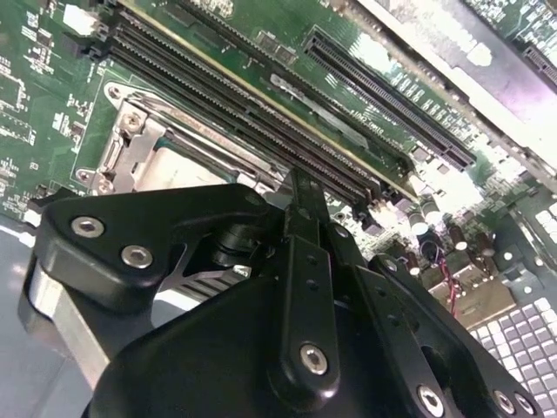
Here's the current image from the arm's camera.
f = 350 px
Q1. Going by depth from the camera, is the cpu at column 174, row 170 the nearer one relative to pixel column 326, row 55?
A1. no

Q2. Answer this for the image: pixel column 493, row 194 closer to the camera than pixel column 119, row 277?
A2. no

Q3. Could you estimate how far pixel column 113, row 406 is from the camera?
A3. 50 millimetres

Q4. From pixel column 493, row 194, how far is the cpu at column 174, row 170?
A4. 161 millimetres

Q5. Pixel column 125, row 85 vs pixel column 407, row 214, which is nearer the lens?
A5. pixel column 125, row 85

